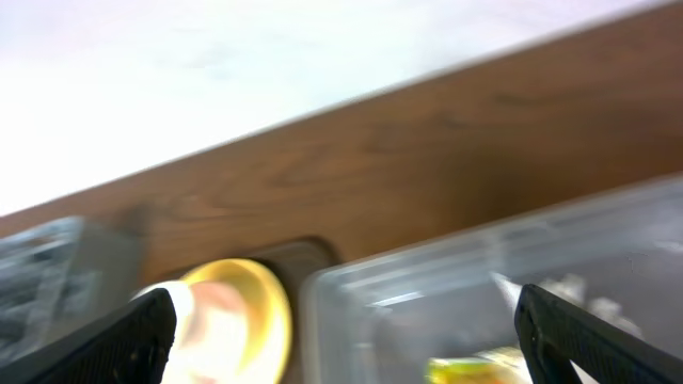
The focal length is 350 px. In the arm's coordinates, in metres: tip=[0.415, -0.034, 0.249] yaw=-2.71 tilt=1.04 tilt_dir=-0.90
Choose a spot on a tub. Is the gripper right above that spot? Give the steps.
Tub: pixel (480, 288)
Spot straight below the gripper: (450, 380)
Gap right in the image ≈ 0.039 m
Gap up in the image ≈ 0.072 m
Image right, in the arm's axes = (cos(yaw), sin(yaw)) = (cos(-2.71), sin(-2.71)) = (-0.908, -0.418)
Image up, in the arm's axes = (-sin(yaw), cos(yaw)) = (0.418, -0.908)
Move = gap right × image right + gap up × image up = 0.039 × (-0.908, -0.418) + 0.072 × (0.418, -0.908) = (-0.005, -0.082) m
Goal = tip + move = (0.415, -0.034) + (-0.005, -0.082) = (0.410, -0.116) m
Distance to move = √((-0.005)² + (-0.082)²) = 0.082 m
Lined up (within 0.02 m)? 0.082 ≥ 0.02, so no
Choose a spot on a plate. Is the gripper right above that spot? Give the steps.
Plate: pixel (257, 310)
Spot straight below the gripper: (450, 380)
Gap right in the image ≈ -0.191 m
Gap up in the image ≈ 0.071 m
Image right, in the arm's axes = (cos(yaw), sin(yaw)) = (cos(-2.71), sin(-2.71)) = (-0.908, -0.418)
Image up, in the arm's axes = (-sin(yaw), cos(yaw)) = (0.418, -0.908)
Move = gap right × image right + gap up × image up = -0.191 × (-0.908, -0.418) + 0.071 × (0.418, -0.908) = (0.203, 0.015) m
Goal = tip + move = (0.415, -0.034) + (0.203, 0.015) = (0.618, -0.019) m
Distance to move = √(0.203² + 0.015²) = 0.204 m
Lined up (within 0.02 m)? 0.204 ≥ 0.02, so no
